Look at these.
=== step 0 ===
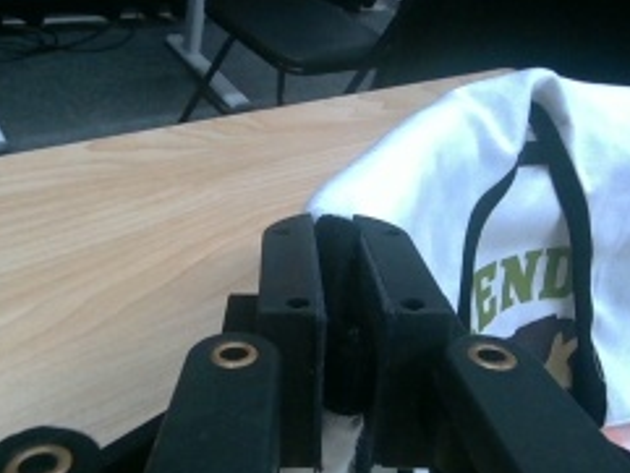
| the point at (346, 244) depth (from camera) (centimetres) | 10.8 |
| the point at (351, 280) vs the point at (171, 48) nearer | point at (351, 280) |
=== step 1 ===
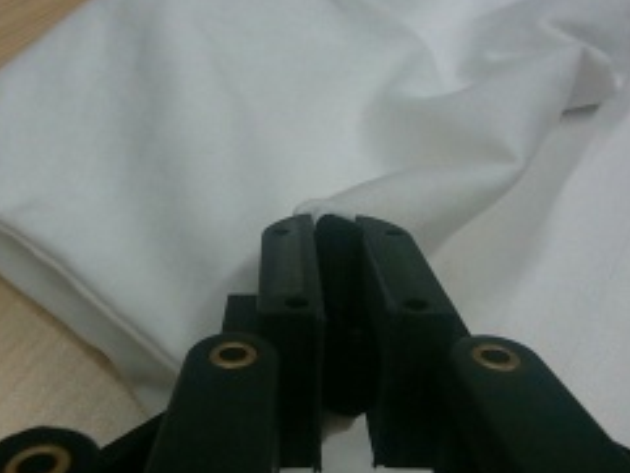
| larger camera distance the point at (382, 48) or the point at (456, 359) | point at (382, 48) |
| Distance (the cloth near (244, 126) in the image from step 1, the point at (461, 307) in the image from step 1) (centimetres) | 7.3 |
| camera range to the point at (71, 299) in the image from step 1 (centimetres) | 13.2 |
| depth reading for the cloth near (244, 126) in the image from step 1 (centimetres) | 14.7 |
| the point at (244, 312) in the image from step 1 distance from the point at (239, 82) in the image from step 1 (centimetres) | 9.4 |
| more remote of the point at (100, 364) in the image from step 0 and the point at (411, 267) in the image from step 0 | point at (100, 364) in the image from step 0 |
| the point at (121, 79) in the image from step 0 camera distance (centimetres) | 177.1 |
